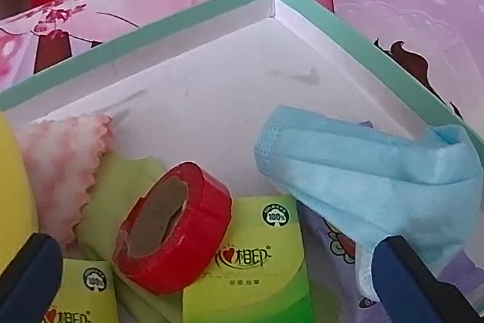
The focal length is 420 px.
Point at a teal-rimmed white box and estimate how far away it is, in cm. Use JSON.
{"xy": [338, 28], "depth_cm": 23.7}
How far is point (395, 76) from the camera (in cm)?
20.7
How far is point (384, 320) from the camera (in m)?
0.133
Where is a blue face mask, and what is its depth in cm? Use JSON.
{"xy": [368, 171], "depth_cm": 12.6}
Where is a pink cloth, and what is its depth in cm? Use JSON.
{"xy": [65, 171], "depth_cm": 18.7}
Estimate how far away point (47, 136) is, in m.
0.194
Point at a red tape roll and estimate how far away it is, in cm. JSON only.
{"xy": [176, 229], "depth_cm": 14.3}
